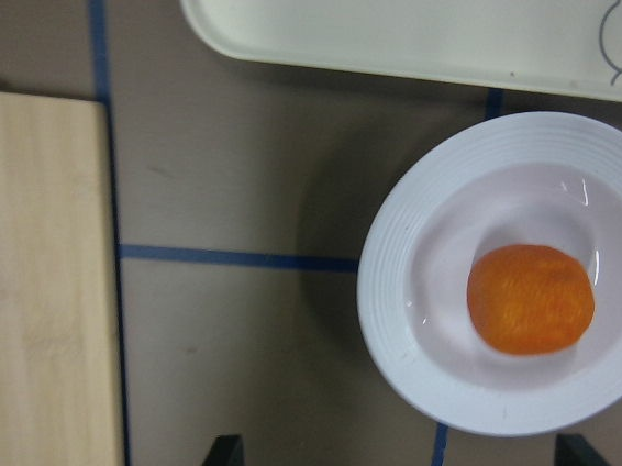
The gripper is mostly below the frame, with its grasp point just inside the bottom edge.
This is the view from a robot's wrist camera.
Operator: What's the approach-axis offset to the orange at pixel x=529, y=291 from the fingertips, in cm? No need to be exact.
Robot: Looks like 15 cm.
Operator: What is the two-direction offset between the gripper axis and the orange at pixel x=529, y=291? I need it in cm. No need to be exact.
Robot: You'd move 9 cm to the right and 3 cm up.
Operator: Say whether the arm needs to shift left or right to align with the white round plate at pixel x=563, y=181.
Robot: I'd say right.
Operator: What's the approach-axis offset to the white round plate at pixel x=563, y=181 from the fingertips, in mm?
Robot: It's 169 mm.
